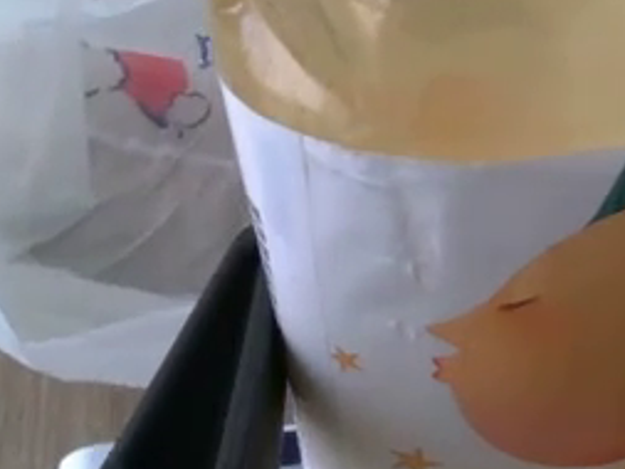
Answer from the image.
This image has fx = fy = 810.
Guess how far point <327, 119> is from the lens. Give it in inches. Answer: 3.2
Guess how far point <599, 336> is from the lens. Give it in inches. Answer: 3.6
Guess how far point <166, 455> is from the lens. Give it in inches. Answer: 3.7
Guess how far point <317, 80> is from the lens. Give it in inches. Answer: 3.2
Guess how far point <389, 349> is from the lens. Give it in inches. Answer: 3.8
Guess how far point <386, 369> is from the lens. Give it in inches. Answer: 3.9
